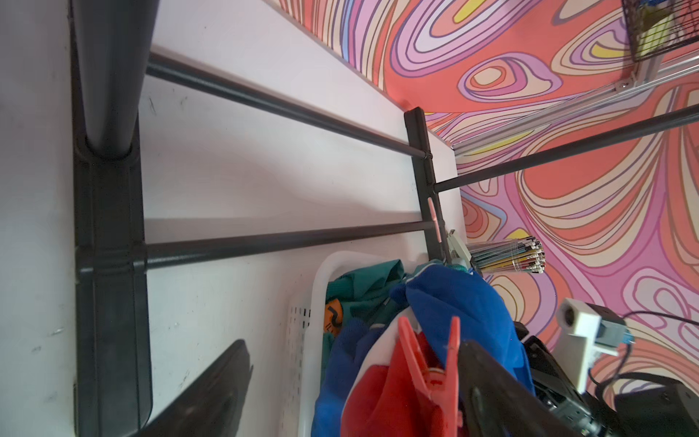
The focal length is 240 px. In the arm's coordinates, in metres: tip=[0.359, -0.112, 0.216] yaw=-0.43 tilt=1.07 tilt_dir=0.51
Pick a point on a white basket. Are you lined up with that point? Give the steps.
White basket: pixel (304, 342)
Going straight down, the gripper lands at: (193, 323)
Error right in the picture ~ 0.052 m
Error up in the picture ~ -0.010 m
Picture right, in the arm's axes = (cos(yaw), sin(yaw)) = (cos(-0.43), sin(-0.43)) = (0.909, -0.417)
Picture up, in the arm's axes = (-sin(yaw), cos(yaw)) = (0.417, 0.909)
Move = error right * picture right + error up * picture up = 0.052 * (0.909, -0.417) + (-0.010) * (0.417, 0.909) = (0.043, -0.031) m
Goal = tip + move = (0.359, -0.112) + (0.043, -0.031) = (0.402, -0.143) m
Length of the move = sqrt(0.043**2 + (-0.031)**2) = 0.053 m
Lined up (within 0.02 m)? 0.053 >= 0.02, so no
